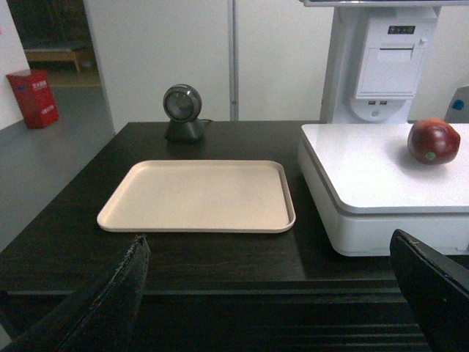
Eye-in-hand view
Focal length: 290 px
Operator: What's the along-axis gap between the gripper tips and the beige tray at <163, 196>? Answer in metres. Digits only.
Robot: 0.358
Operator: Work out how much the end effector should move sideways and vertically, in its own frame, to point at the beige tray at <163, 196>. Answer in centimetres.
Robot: 14.6 to the left and 21.5 down
